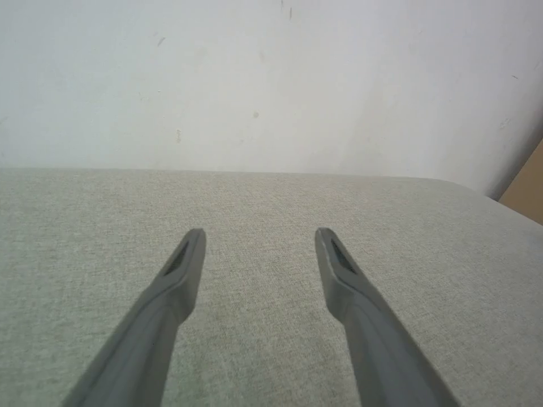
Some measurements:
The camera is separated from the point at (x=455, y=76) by 61.5 cm.
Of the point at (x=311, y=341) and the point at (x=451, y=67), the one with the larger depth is the point at (x=451, y=67).
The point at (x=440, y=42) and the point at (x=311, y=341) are 64.6 cm apart.
